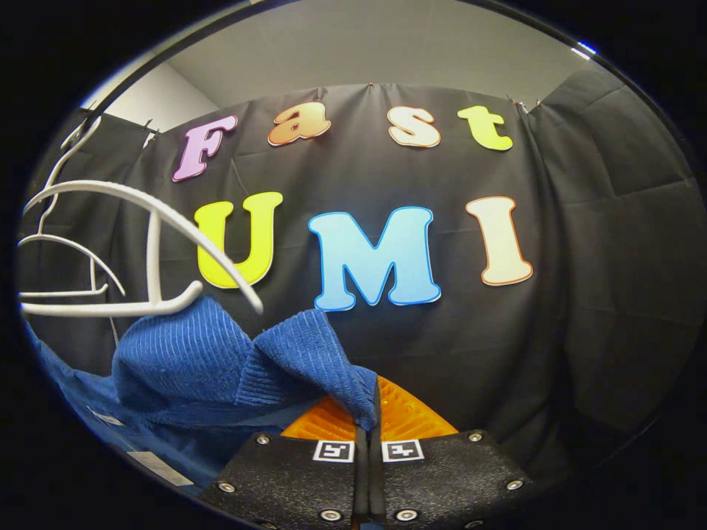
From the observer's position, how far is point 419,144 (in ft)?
2.169

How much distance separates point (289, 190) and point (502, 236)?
65.8 cm

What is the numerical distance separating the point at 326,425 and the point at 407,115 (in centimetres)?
94.0

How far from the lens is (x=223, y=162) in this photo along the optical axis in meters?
0.684

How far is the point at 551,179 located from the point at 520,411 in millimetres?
944

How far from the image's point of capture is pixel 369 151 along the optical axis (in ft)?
2.183

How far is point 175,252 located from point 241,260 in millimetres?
264

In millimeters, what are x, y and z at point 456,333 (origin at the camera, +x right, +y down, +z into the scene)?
(279, 213, 575)

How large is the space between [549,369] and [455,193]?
0.738m

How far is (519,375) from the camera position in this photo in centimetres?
53.0

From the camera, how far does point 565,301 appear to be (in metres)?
0.503

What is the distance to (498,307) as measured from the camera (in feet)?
1.867

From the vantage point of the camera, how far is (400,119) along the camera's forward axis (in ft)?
2.225

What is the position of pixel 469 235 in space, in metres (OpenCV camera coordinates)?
(0.329, -0.096, 0.610)

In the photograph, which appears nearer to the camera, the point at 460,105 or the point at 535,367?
the point at 535,367

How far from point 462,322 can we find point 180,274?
86.5cm

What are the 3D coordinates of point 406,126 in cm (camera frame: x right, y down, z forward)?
(17.3, -55.0, 67.3)

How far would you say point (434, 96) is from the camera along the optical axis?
69.3cm

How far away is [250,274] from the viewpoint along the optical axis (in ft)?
2.061

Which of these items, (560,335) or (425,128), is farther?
(425,128)
